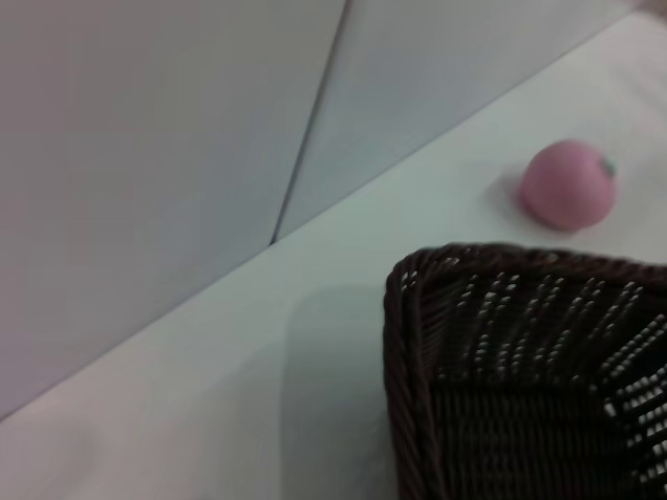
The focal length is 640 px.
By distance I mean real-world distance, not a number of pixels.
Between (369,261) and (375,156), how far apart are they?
7.0 centimetres

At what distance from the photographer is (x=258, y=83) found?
0.833 feet

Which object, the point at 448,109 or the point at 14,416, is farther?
the point at 448,109

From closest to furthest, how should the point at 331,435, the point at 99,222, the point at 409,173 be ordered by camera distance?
1. the point at 99,222
2. the point at 331,435
3. the point at 409,173

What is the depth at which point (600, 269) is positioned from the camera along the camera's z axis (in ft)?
1.062

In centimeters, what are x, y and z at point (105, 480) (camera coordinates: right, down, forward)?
(-10.4, 10.5, 29.2)

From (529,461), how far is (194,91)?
26.1cm

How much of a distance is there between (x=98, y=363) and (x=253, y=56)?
0.179 metres

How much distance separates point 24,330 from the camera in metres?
0.257

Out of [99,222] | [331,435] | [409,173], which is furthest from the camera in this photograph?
[409,173]

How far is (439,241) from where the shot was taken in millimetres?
439

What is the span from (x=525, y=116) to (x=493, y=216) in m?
0.136

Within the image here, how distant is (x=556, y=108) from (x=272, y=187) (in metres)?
0.352

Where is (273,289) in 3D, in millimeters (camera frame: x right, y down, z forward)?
(-36, 24, 378)

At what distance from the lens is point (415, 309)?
28.2cm

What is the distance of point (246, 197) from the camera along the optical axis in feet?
1.043

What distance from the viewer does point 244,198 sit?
31.7 cm

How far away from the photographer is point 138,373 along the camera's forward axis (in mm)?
326

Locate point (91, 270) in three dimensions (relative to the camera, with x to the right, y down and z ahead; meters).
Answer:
(-0.098, 0.009, 0.261)

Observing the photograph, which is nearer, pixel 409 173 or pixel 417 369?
pixel 417 369

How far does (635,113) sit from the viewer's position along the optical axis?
60.9 centimetres

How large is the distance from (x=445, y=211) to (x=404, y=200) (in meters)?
0.031

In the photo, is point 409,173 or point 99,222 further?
point 409,173
